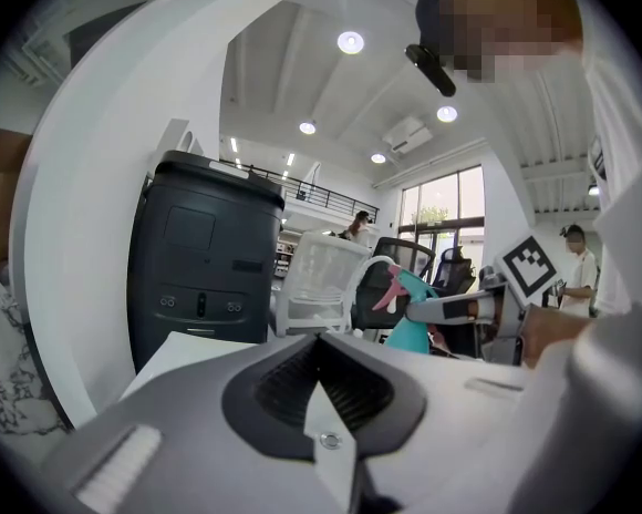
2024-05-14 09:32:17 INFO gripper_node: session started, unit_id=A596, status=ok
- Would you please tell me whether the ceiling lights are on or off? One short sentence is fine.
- The ceiling lights are on.
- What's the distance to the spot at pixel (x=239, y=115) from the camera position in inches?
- Around 165.0 inches.
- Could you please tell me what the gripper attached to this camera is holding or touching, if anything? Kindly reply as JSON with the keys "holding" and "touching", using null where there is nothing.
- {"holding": null, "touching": null}
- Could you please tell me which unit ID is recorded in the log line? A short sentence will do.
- The unit ID recorded in the log line is A596.
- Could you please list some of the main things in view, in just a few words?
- Chairs, black cabinet-like bin, spray bottle, people, ceiling lights, windows
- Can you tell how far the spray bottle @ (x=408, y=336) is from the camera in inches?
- Looks like 7.8 inches.
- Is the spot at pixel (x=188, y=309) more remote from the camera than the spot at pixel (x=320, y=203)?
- nope
